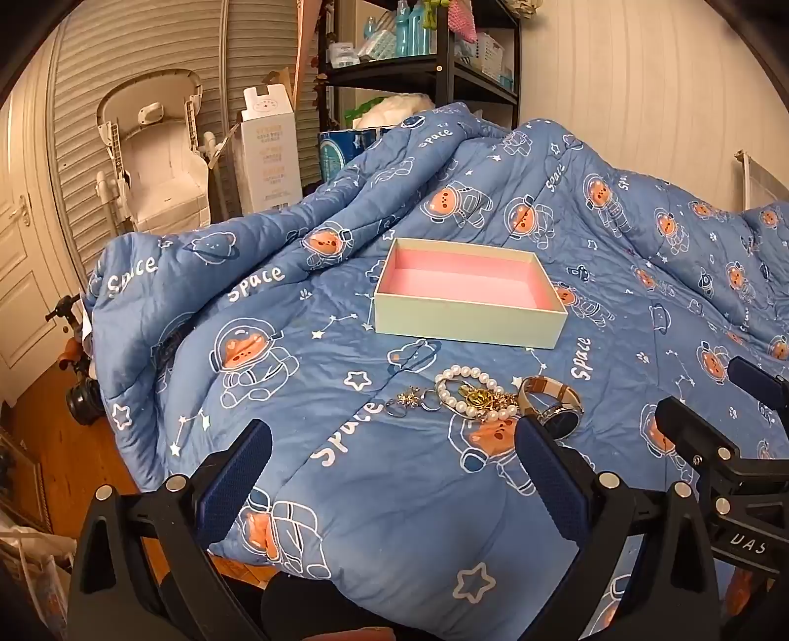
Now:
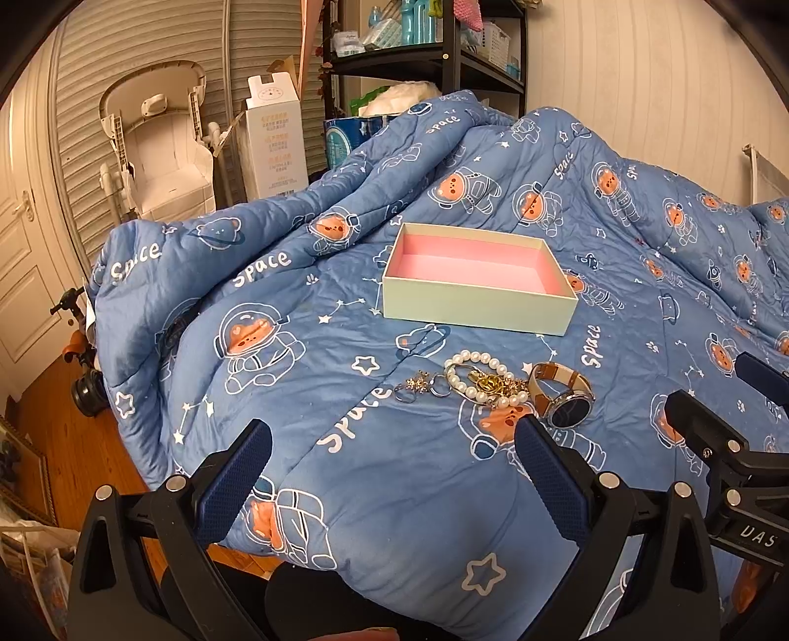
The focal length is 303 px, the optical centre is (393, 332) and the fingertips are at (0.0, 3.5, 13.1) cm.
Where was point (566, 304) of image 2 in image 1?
[556, 318]
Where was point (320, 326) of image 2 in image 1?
[313, 341]
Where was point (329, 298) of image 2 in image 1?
[322, 313]
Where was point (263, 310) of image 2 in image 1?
[257, 325]
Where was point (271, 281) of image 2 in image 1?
[265, 296]
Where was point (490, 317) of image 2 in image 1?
[481, 331]
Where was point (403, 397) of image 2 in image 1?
[394, 412]
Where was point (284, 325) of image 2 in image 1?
[278, 340]
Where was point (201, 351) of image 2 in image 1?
[196, 365]
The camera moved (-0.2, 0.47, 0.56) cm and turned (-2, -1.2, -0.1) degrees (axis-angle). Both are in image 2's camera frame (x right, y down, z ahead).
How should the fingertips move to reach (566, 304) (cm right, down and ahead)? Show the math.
Same point in image 1: (556, 318)
Lens distortion: too large to triangulate
Estimated depth ≈ 26.3 cm
Right of the camera ≈ 17.0 cm
Down from the camera ≈ -2.7 cm
From the fingertips = (right, down, depth) - fingertips = (17.0, -2.7, 26.3) - (0.0, 3.5, 13.1) = (17.0, -6.2, 13.2) cm
Would the fingertips close on that exact spot? no
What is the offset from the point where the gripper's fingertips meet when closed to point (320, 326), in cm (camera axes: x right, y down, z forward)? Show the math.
Same point in image 1: (313, 341)
Lens distortion: small
With the camera's turn undone = (313, 341) rotated by (2, 1.2, 0.1) degrees = (320, 330)
Shift in y = 330 - 326 = 4 px, too small to triangulate
Estimated depth ≈ 28.4 cm
Right of the camera ≈ -7.0 cm
Down from the camera ≈ -0.6 cm
From the fingertips = (right, down, depth) - fingertips = (-7.0, -0.6, 28.4) - (0.0, 3.5, 13.1) = (-7.0, -4.1, 15.3) cm
Would the fingertips close on that exact spot? no
